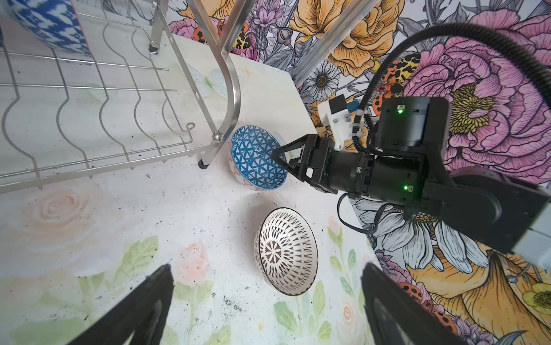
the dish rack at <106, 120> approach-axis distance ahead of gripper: 8.0 in
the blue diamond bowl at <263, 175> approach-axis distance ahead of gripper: 10.1 in
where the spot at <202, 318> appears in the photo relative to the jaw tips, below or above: below
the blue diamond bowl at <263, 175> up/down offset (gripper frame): down: 3.5 in
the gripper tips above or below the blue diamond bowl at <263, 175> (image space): below
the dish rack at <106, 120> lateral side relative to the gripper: left
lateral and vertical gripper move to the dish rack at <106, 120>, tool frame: left: 8.6 in, then up: 0.8 in
